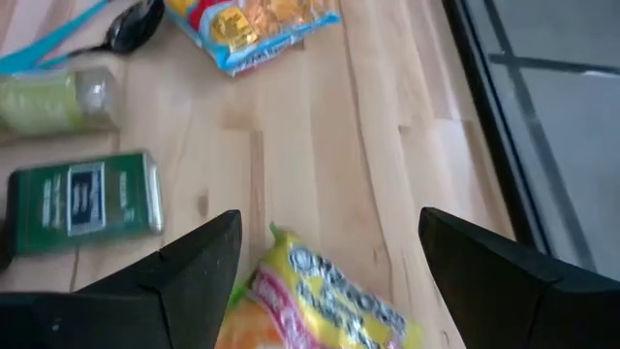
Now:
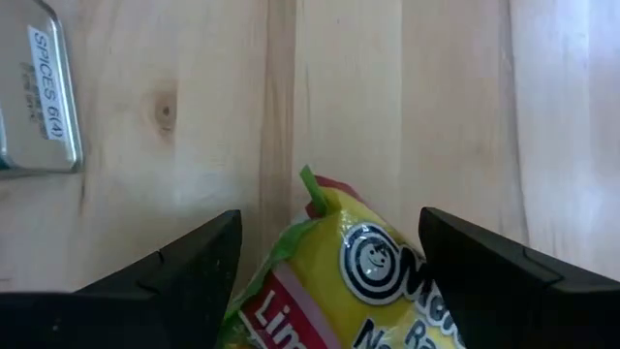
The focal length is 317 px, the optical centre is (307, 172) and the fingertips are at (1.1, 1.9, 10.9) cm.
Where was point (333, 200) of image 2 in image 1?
[284, 236]
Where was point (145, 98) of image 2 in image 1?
[193, 199]
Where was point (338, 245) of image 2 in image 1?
[286, 254]
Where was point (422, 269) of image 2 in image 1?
[326, 262]
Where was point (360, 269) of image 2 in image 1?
[297, 262]
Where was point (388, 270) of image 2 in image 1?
[309, 262]
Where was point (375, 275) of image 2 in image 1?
[304, 264]
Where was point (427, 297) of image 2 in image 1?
[328, 272]
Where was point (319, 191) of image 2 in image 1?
[277, 232]
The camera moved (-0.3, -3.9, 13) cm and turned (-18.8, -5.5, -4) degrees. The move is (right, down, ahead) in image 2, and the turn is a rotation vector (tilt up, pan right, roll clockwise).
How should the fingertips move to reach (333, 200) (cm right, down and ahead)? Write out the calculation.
Same point in image 1: (284, 236)
Lens distortion: small
Without the rotation = (284, 236) rotated by (18.8, 5.5, 4) degrees = (314, 130)
Parallax in y = 130 - 200 = -70 px
Pixels from centre = 130 - 172 = -42 px
Depth = (focal length * move down - pixels from centre * move ahead) / parallax = (317 * (-3.9) - (-42) * 13) / (-70) = (-1236.3 - (-546)) / (-70) = -690.3 / (-70) = 9.9 cm
Right of the camera = (x - centre x) * depth / focal length = (333 - 307) * 9.9 / 317 = 0.8 cm
Down from the camera = (y - centre y) * depth / focal length = (200 - 172) * 9.9 / 317 = 0.9 cm
From the fingertips = (right, down, depth) - fingertips = (0.8, 0.9, 9.9) - (1.1, 1.9, 10.9) = (-0.3, -1.0, -1.0) cm
Would the fingertips close on that exact spot? maybe
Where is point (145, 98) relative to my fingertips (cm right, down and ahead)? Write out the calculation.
Same point in image 1: (193, 199)
Lens distortion: small
Without the rotation = (193, 199) rotated by (18.8, 5.5, 4) degrees = (226, 87)
Parallax in x = 226 - 145 = 81 px
Pixels from centre = 226 - 307 = -81 px
Depth = (focal length * move right - pixels from centre * move ahead) / parallax = (317 * (-0.3) - (-81) * 13) / 81 = (-95.1 - (-1053)) / 81 = 957.9 / 81 = 11.8 cm
Right of the camera = (x - centre x) * depth / focal length = (145 - 307) * 11.8 / 317 = -6.0 cm
Down from the camera = (y - centre y) * depth / focal length = (98 - 172) * 11.8 / 317 = -2.8 cm
From the fingertips = (right, down, depth) - fingertips = (-6.0, -2.8, 11.8) - (1.1, 1.9, 10.9) = (-7.1, -4.7, 0.9) cm
Would the fingertips close on that exact spot? no
